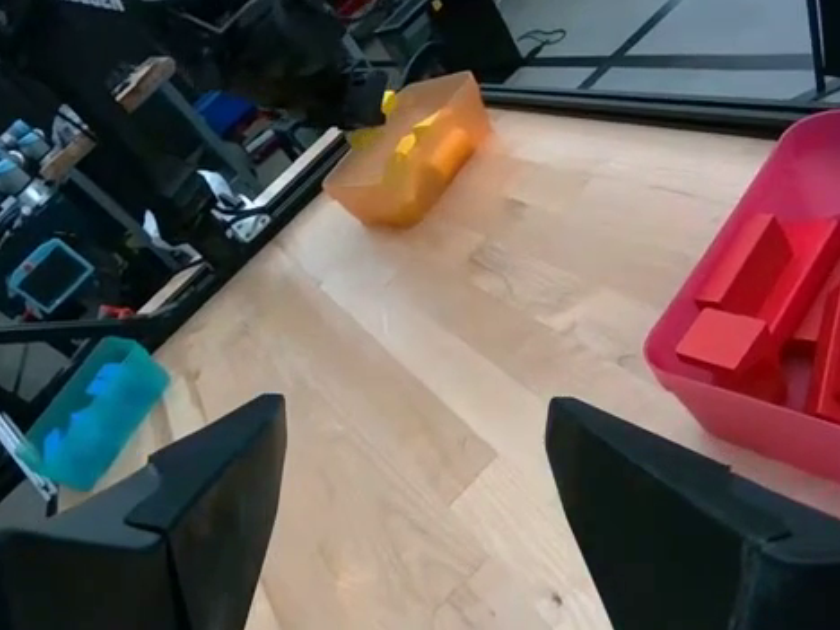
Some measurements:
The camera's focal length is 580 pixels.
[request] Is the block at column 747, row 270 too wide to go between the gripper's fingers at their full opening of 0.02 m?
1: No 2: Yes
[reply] 2
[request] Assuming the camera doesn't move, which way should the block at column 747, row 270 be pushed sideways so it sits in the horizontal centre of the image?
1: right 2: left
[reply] 2
